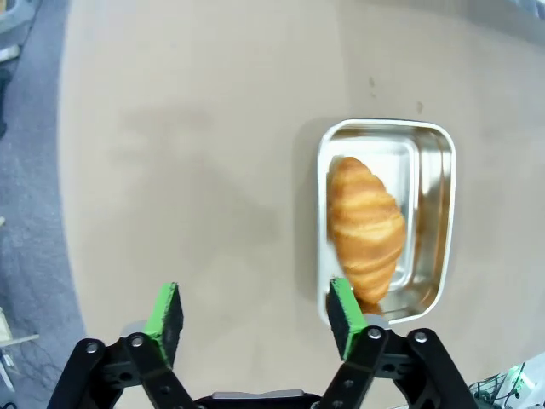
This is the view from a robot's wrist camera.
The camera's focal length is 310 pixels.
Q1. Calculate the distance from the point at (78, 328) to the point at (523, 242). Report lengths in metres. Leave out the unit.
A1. 1.724

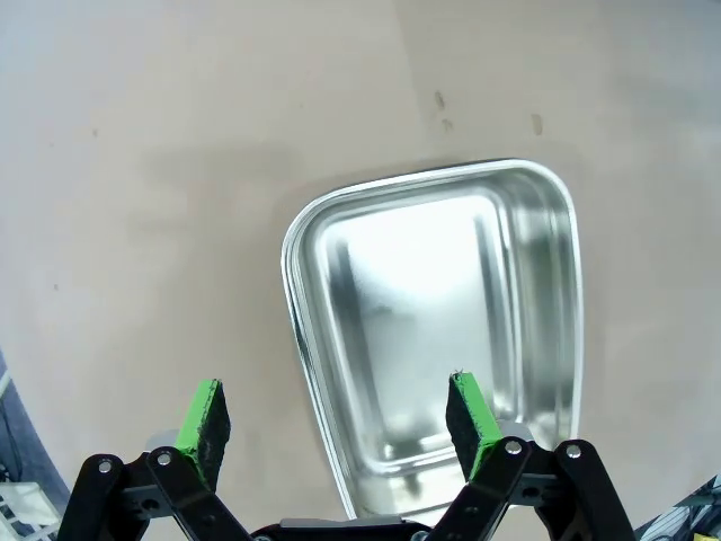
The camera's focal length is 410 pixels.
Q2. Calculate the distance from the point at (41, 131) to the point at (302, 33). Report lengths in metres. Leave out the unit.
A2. 0.161

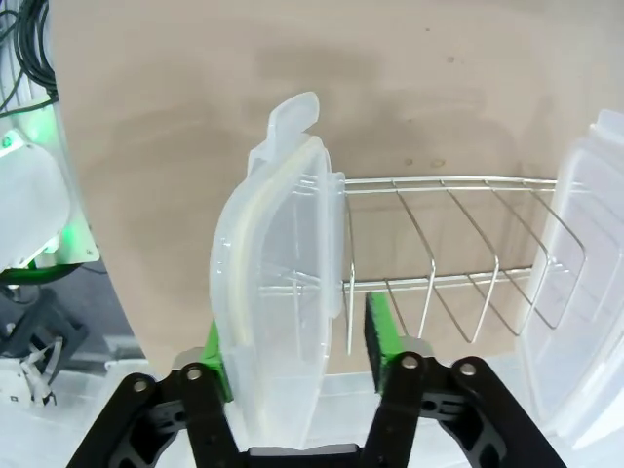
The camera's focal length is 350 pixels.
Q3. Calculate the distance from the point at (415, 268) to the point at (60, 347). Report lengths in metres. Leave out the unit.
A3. 1.773

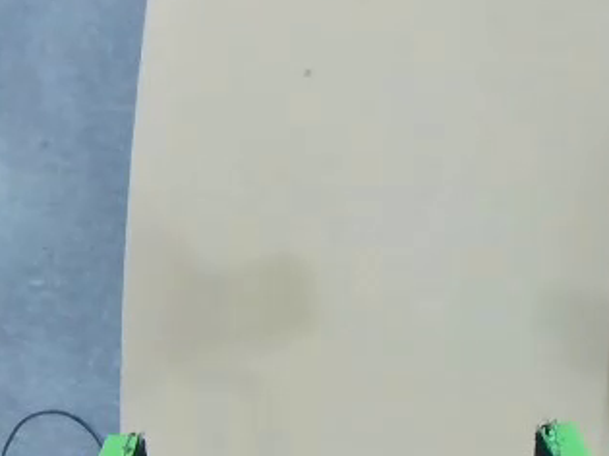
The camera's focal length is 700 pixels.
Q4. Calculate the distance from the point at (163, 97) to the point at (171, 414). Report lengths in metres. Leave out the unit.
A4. 0.152

